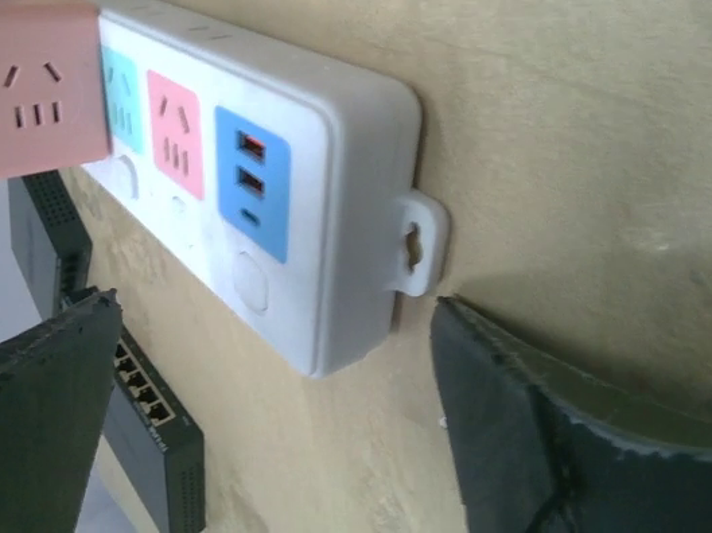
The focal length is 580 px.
Q1. Packing a shelf left to right in the order shown in the photo, does the white power strip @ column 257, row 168 go in after or before the pink power block @ column 3, row 42? Return JSON.
A1. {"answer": "after"}

Q2. Which has fewer pixel columns between it and the image's left edge: the pink power block @ column 3, row 42 or the white power strip? Return JSON.
A2. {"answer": "the pink power block"}

